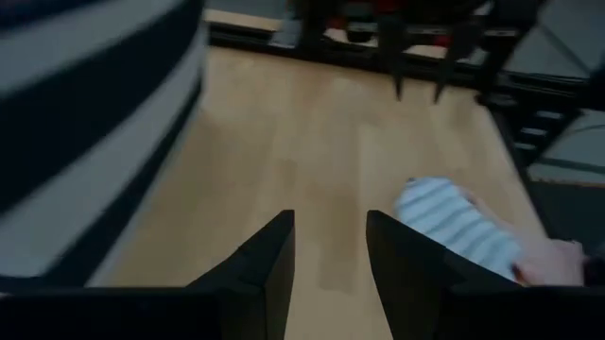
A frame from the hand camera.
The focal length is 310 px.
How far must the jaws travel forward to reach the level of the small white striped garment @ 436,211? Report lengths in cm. ~23.8 cm
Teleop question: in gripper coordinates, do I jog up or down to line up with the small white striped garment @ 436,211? down
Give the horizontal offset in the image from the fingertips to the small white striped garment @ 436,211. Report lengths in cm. right by 14.9 cm
